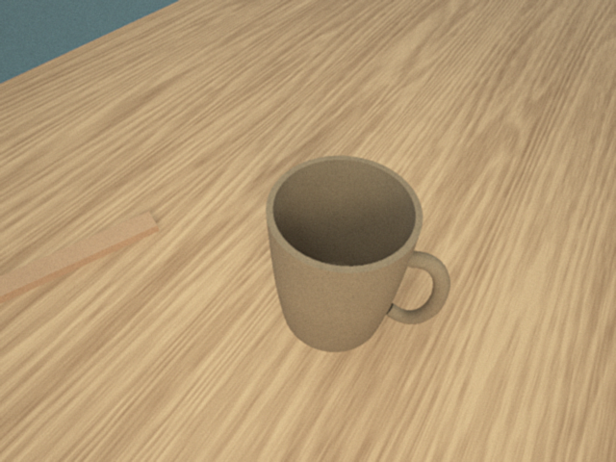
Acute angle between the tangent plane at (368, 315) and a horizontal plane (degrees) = 88
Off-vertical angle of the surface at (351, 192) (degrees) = 0
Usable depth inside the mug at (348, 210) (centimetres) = 10.9
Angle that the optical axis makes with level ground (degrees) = 51
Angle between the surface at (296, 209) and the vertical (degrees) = 1
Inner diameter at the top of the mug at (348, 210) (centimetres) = 8.1
